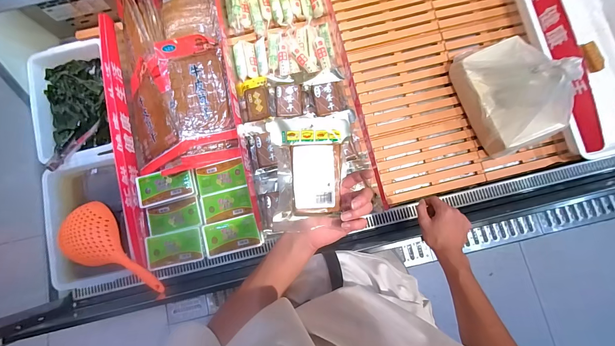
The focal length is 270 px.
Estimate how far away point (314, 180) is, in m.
0.40
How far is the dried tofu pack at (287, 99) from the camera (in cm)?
82.4
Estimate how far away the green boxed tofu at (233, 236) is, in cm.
73.7
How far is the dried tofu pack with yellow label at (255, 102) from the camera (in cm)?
85.0
